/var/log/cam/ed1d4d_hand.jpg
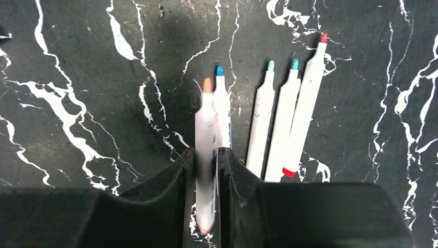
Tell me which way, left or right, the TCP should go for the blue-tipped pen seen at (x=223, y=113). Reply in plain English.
Confirmed: right.
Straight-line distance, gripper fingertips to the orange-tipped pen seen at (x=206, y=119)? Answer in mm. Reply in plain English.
Approximately 24 mm.
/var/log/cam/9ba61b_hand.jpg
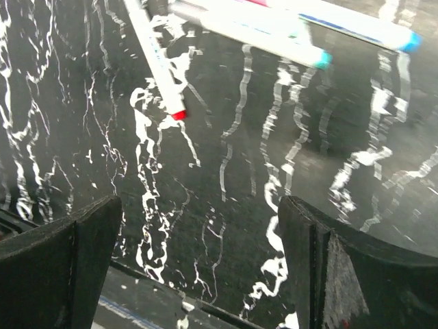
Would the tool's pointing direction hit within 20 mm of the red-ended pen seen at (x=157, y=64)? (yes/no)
no
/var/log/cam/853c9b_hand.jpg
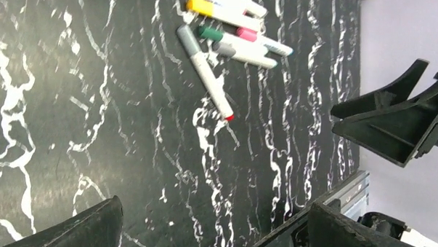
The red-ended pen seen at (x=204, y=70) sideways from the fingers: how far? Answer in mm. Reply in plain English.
Estimate: 12 mm left.
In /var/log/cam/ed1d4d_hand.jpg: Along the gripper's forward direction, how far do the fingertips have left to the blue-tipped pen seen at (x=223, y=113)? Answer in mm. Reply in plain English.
The blue-tipped pen seen at (x=223, y=113): 28 mm.
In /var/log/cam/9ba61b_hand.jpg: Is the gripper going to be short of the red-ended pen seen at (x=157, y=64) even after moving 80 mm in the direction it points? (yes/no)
yes
